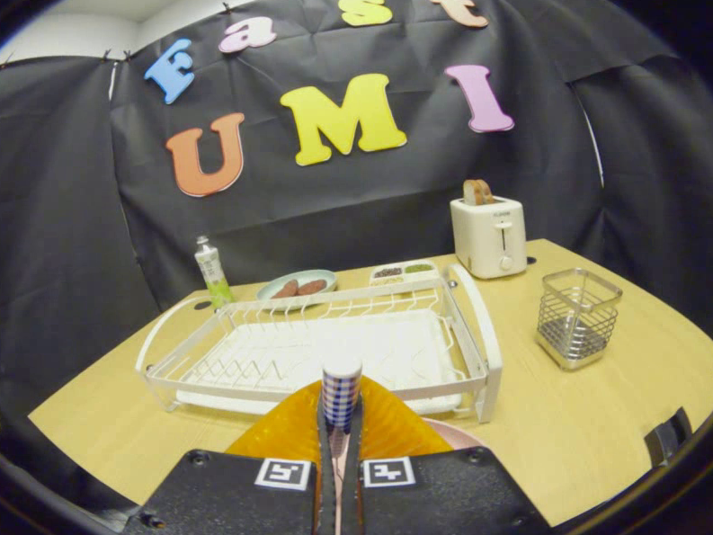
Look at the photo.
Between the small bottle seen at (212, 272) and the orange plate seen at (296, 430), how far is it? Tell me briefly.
Looks like 67.0cm.
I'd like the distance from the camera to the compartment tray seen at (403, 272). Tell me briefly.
Roughly 71.9cm.
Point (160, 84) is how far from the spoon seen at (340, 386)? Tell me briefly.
The distance is about 133.2cm.
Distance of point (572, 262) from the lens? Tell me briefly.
It's 55.9cm away.
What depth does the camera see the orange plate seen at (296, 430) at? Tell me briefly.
9.2cm from the camera.
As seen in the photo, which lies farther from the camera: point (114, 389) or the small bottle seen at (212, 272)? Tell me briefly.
The small bottle seen at (212, 272).
